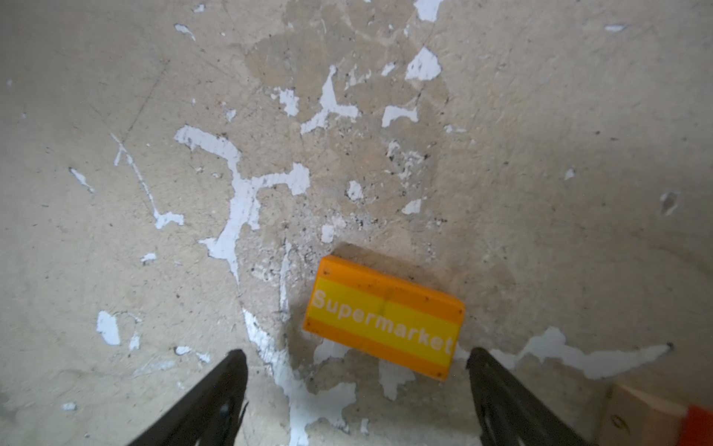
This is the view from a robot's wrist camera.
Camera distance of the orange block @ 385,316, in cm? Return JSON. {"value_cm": 9.7}
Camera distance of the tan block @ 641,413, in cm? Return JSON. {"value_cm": 8.9}
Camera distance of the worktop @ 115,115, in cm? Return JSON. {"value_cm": 12.8}
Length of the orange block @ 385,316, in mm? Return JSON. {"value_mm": 58}
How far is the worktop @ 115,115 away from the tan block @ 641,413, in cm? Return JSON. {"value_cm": 25.4}
